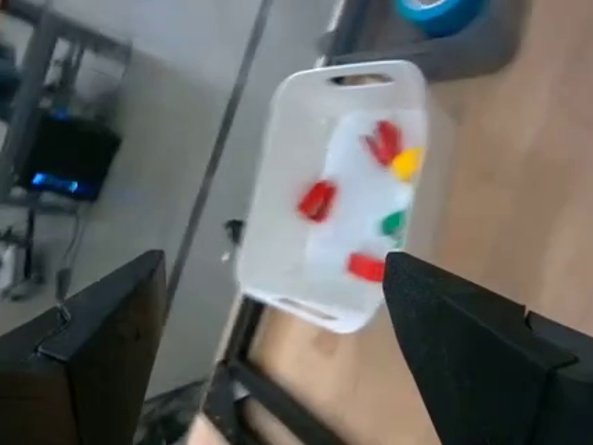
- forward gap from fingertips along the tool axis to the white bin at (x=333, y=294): 25 centimetres.
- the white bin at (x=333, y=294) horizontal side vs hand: Right.
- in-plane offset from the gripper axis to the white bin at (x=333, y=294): Right by 8 centimetres, down by 16 centimetres.
